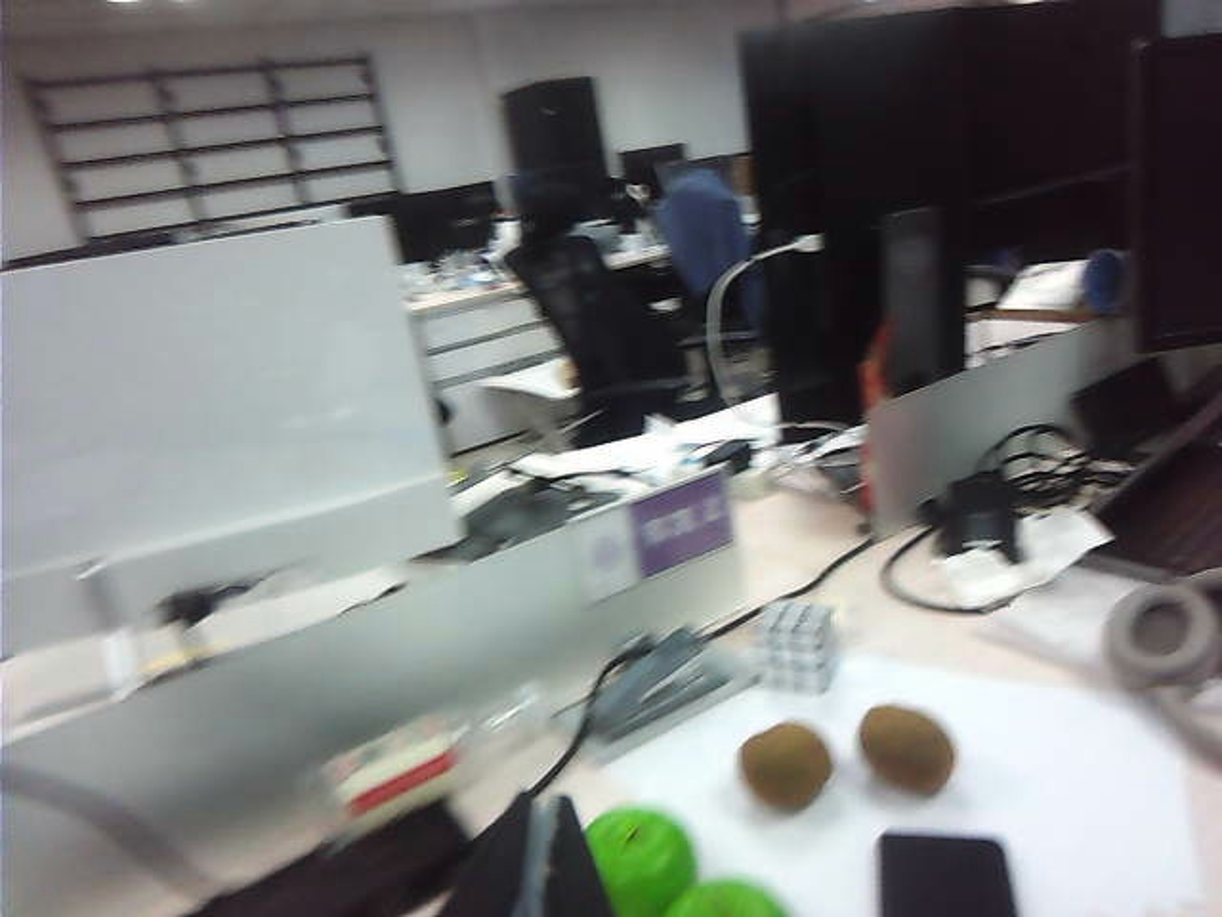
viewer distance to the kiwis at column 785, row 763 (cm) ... 60.9
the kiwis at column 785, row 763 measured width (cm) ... 6.2
